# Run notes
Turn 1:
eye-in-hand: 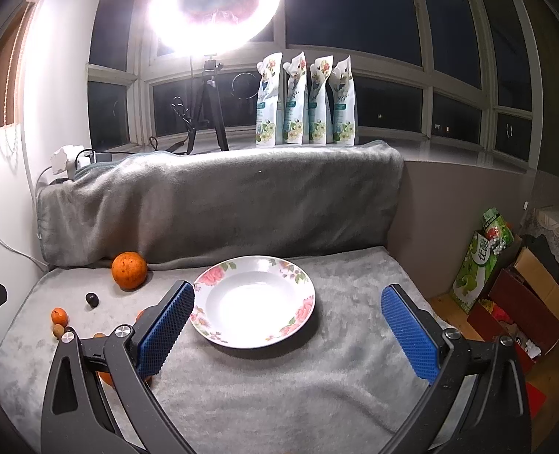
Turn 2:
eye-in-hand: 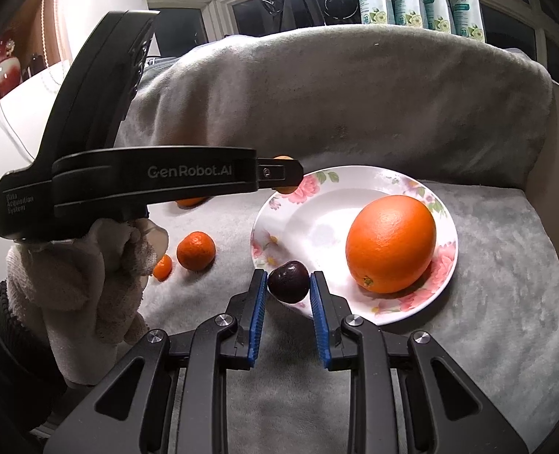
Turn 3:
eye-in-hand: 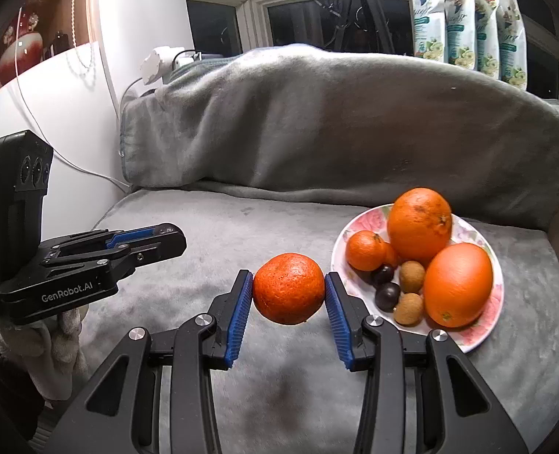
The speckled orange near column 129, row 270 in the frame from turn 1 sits 324 millimeters from the camera.
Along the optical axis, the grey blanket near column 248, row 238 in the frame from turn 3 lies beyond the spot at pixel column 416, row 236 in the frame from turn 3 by 105 millimeters.
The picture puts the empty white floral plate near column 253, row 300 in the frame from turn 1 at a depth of 323 millimeters.
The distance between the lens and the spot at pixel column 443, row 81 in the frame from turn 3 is 152 millimeters.
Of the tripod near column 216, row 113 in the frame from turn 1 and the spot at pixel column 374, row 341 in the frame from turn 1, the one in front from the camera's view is the spot at pixel column 374, row 341 in the frame from turn 1.
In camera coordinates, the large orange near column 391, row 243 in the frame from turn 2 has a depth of 124 millimeters.
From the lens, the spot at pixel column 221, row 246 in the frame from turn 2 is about 237 millimeters away.
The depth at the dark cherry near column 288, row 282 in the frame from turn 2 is 116 millimeters.
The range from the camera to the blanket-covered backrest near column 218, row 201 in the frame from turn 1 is 361 millimeters.
